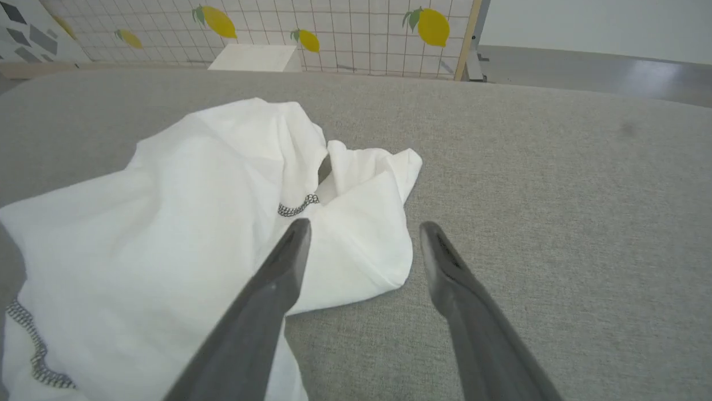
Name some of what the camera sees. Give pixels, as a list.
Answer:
- garment (188, 213)

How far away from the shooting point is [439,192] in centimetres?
22.3

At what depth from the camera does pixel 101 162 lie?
10.24 inches

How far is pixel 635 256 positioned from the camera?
18.8cm

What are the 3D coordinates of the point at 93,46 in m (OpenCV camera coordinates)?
(-0.911, -0.535, 0.930)

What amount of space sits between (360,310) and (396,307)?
0.074ft

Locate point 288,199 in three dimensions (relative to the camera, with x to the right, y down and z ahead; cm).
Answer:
(-4.7, 0.0, 19.7)

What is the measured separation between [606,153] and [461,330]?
0.272m

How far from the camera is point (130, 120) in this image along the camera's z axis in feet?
0.976

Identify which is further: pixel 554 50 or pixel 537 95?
pixel 554 50

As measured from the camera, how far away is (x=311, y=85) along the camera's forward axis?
1.055 feet

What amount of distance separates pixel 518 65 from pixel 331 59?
24.90 inches

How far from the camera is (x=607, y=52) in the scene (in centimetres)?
85.9

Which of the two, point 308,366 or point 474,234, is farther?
point 474,234

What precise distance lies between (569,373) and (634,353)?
0.044 meters

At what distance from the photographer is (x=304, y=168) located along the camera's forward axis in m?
0.208

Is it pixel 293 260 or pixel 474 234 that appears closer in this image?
pixel 293 260

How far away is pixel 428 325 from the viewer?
0.169m
